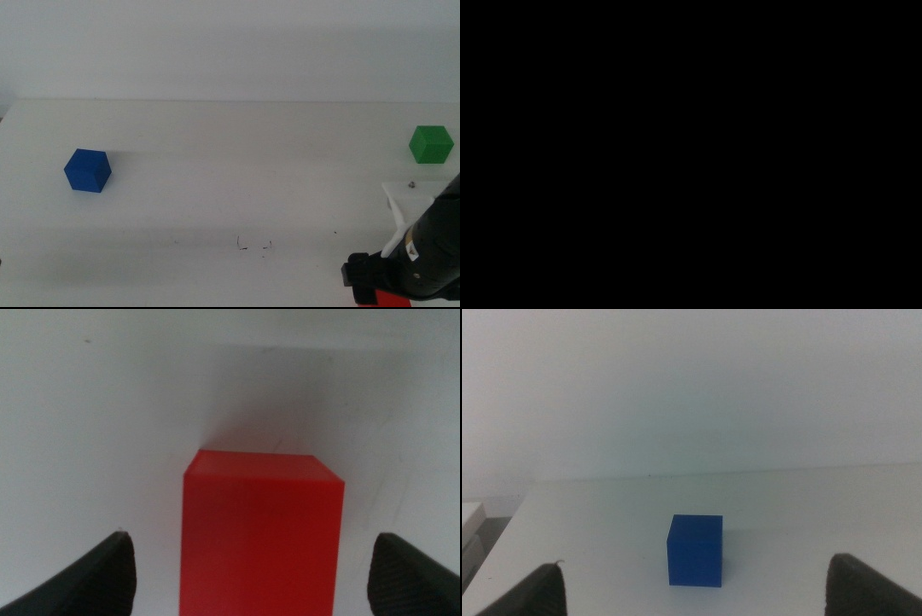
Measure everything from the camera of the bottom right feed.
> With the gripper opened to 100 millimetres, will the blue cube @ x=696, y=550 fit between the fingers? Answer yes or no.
yes
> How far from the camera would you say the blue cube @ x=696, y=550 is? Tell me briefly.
Roughly 395 millimetres from the viewpoint.
